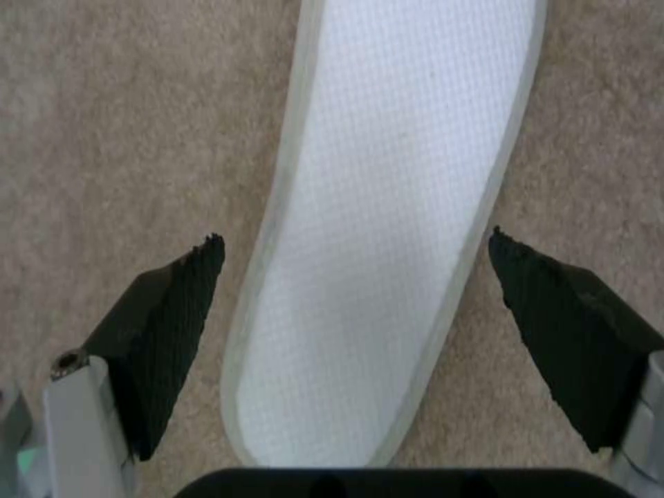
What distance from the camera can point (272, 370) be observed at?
0.14m

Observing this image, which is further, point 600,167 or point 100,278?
point 100,278

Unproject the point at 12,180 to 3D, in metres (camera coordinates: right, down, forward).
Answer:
(-0.192, -0.031, 0.200)

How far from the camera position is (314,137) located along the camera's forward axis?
143 mm

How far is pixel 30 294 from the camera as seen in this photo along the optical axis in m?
0.19

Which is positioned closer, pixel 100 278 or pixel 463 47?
pixel 463 47

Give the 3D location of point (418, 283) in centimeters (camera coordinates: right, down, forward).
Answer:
(3.6, 1.1, 13.9)

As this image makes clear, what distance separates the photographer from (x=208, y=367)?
16.9cm

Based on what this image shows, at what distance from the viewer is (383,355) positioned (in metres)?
0.14

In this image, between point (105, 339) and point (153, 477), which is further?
point (153, 477)

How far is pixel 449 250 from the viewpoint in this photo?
141 mm

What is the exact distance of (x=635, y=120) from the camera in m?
0.15

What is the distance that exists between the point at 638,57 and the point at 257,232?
0.19 meters

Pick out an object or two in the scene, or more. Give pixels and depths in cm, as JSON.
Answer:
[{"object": "slipper", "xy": [387, 228], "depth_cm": 13.9}]

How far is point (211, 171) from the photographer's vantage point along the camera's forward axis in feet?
0.60

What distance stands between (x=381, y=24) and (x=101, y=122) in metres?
0.17

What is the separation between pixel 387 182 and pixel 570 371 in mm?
79

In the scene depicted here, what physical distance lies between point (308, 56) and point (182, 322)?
0.322 feet
